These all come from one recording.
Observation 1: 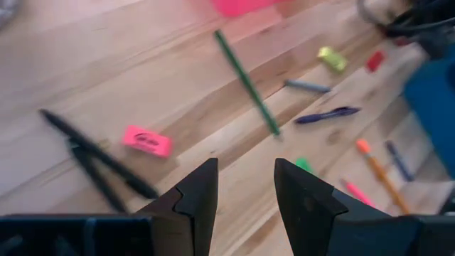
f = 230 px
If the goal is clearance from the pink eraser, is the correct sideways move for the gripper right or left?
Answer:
right
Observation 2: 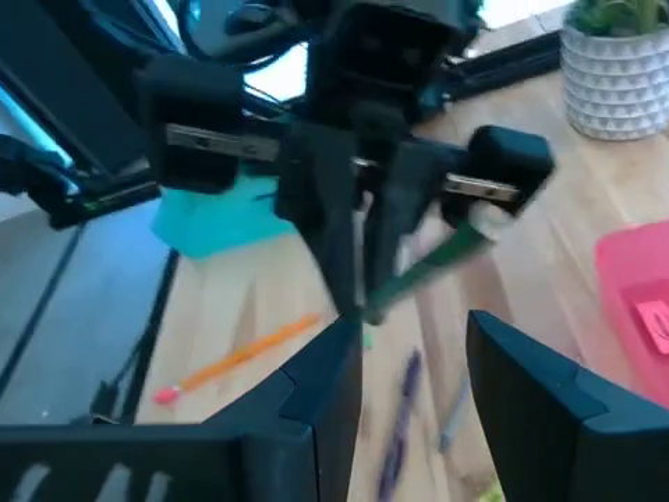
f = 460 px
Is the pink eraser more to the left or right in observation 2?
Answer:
right
